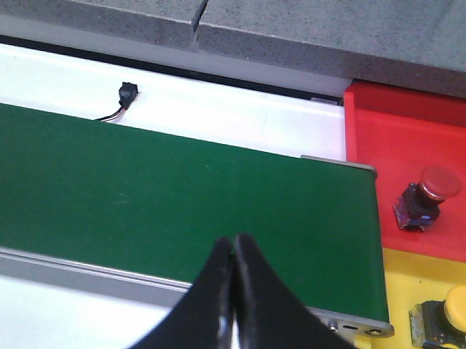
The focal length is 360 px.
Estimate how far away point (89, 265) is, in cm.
28.5
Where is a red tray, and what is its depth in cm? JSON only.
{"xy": [402, 130], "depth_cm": 50.5}
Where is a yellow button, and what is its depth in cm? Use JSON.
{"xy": [455, 301], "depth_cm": 28.3}
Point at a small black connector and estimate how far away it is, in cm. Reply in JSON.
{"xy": [128, 91], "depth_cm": 49.2}
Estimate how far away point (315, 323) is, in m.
0.067
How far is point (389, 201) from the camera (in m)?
0.429
